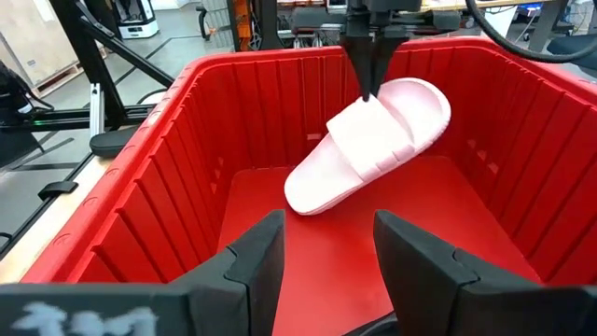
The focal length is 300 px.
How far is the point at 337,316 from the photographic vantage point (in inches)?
12.74

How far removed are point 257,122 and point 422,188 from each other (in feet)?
0.904

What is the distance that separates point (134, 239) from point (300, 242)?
231 millimetres

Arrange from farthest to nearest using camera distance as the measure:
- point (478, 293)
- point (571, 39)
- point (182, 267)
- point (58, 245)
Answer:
1. point (571, 39)
2. point (182, 267)
3. point (58, 245)
4. point (478, 293)

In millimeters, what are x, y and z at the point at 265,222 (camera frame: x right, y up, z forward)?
(-10, -16, 92)

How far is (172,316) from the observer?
1.39 inches

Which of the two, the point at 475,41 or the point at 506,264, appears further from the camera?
the point at 475,41

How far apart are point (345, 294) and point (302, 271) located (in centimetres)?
5.9

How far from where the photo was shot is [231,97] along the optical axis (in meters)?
0.447

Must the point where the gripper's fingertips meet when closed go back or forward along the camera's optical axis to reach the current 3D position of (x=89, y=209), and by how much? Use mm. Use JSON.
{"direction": "forward", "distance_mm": 79}

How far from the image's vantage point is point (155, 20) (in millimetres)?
4472

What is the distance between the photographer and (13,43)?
2624mm

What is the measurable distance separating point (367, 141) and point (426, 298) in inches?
11.15

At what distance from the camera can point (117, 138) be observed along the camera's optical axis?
0.608 metres

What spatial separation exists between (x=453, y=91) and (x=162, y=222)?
43.2 cm

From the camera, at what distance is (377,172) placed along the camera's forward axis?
13.44 inches

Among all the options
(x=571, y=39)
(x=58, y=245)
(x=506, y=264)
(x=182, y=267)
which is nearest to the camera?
(x=58, y=245)

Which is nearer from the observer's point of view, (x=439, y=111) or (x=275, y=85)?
(x=439, y=111)

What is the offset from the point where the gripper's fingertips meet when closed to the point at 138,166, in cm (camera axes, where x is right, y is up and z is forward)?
(-13.8, 2.0, 13.0)

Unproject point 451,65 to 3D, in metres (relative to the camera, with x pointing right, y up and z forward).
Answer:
(0.220, 0.149, 0.433)

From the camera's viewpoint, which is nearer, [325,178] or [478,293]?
[478,293]

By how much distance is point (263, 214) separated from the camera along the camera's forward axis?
1.470ft

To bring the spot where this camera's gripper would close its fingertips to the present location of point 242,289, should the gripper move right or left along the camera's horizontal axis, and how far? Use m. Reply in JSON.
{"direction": "left", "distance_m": 0.021}

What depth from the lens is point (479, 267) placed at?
0.064 meters

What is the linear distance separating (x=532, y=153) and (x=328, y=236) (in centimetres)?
25.8

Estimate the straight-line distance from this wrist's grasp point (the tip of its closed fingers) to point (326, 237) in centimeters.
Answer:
30.9

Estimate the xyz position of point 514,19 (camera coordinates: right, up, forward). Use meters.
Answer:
(2.438, 1.693, 3.375)
